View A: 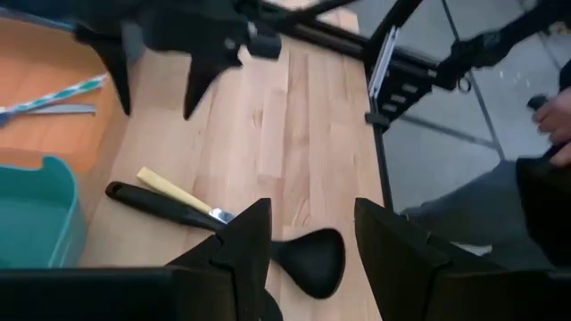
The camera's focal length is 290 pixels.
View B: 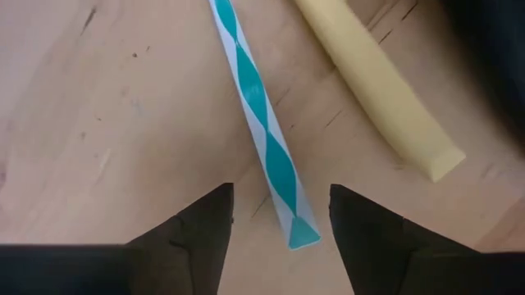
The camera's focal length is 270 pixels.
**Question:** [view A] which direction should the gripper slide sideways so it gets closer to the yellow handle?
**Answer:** left

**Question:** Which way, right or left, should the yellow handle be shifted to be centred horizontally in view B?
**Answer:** left

